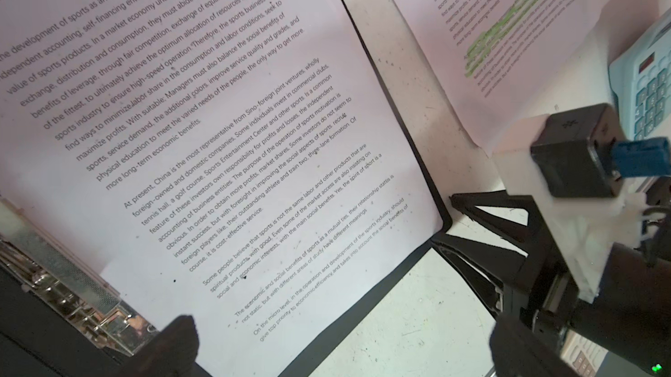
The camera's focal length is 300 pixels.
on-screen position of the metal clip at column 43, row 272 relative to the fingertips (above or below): Above.
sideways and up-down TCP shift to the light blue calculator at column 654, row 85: Right 35.6 centimetres and up 0.9 centimetres.
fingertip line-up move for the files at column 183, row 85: Left 8.7 centimetres and up 4.7 centimetres.
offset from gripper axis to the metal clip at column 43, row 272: Left 15.2 centimetres and down 3.1 centimetres.
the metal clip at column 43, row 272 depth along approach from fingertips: 5.8 centimetres.
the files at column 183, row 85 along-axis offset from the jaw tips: 11.5 centimetres.
